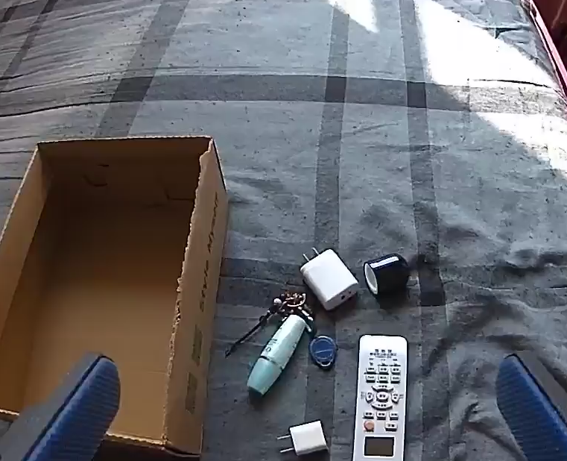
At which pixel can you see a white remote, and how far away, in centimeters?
[381,403], 40.9 centimeters

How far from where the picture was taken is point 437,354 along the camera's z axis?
43.9 cm

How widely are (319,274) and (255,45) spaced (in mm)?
415

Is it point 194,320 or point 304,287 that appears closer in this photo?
point 194,320

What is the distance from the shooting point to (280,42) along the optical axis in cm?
69.7

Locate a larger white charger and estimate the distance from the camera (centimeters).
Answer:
[330,278], 47.3 centimeters

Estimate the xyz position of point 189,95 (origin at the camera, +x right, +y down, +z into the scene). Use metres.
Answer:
(-0.139, -0.197, 0.647)

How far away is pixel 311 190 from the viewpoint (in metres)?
0.551

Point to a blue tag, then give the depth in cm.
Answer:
(322, 351), 45.1 cm

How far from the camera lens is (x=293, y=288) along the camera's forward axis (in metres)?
0.494

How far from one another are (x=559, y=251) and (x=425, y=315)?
0.189m

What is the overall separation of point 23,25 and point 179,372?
84.3 centimetres

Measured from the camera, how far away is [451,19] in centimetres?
70.7

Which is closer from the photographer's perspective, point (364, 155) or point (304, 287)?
point (304, 287)

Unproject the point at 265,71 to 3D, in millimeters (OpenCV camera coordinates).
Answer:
(-29, -237, 663)

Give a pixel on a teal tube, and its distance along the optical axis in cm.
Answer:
(276, 353), 44.0 cm

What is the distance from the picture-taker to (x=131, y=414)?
0.430 m

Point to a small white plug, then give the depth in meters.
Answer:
(306, 438), 0.391 meters

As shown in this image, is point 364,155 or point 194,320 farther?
point 364,155

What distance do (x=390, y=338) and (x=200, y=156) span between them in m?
0.270

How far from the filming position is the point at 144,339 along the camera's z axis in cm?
47.1

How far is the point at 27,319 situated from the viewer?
0.455 metres
